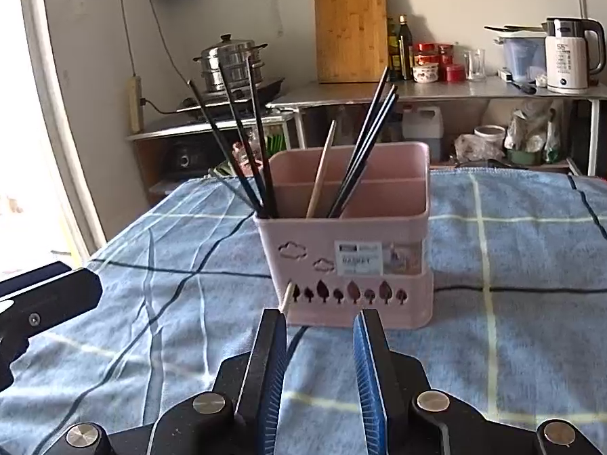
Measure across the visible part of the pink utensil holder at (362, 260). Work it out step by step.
True span ≈ 14.0 cm
Edges: (261, 240), (426, 234)
Span in pixels = √((426 − 261)² + (240 − 234)²) = 165 px
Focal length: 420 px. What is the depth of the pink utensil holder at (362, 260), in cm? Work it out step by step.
Distance from the camera = focal length × true span ÷ span in pixels = 420 × 14.0 ÷ 165 = 35.6 cm
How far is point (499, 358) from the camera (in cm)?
29.9
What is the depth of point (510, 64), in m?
1.364
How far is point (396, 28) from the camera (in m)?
1.554
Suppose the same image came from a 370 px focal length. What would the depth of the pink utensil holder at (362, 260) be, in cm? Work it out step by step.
Distance from the camera = focal length × true span ÷ span in pixels = 370 × 14.0 ÷ 165 = 31.4 cm
